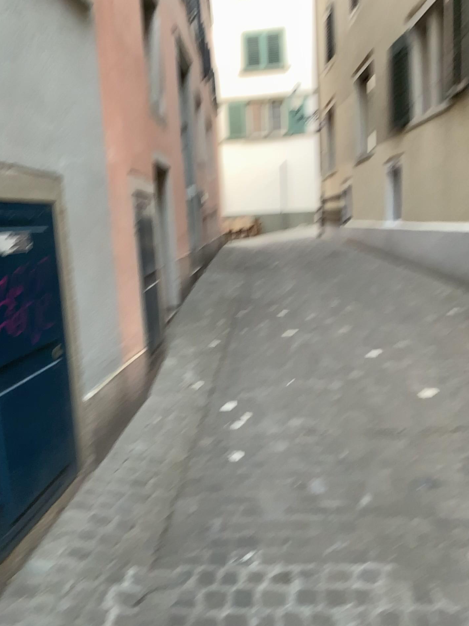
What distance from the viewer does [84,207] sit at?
8.72ft

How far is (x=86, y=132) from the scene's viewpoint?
2.71 m

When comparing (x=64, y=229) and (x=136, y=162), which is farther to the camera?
(x=136, y=162)

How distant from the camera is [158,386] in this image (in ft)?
12.5

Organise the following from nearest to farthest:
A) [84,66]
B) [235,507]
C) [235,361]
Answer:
1. [235,507]
2. [84,66]
3. [235,361]

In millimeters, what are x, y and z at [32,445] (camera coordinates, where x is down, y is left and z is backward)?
(515, 786, -2072)

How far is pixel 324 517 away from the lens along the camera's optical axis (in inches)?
90.1

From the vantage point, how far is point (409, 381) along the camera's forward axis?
370 cm

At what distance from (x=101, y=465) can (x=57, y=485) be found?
430 millimetres

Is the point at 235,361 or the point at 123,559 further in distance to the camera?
the point at 235,361

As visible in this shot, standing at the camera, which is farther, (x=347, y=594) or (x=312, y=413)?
(x=312, y=413)

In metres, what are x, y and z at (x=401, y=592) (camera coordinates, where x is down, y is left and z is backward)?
(0.97, -0.58, -1.85)

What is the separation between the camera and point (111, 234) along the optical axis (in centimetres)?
302

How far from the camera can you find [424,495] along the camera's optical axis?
7.84ft

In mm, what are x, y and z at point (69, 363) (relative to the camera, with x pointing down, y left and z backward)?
(231, 752, -2426)

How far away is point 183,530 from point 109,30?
105 inches

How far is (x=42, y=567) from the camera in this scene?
6.60ft

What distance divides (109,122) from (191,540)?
220cm

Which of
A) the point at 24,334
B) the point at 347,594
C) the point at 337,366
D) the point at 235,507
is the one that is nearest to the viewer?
the point at 347,594

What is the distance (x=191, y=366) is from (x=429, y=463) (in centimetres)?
210

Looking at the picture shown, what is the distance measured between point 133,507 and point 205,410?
109 centimetres

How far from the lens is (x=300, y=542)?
7.04 ft

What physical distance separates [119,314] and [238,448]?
3.37 ft
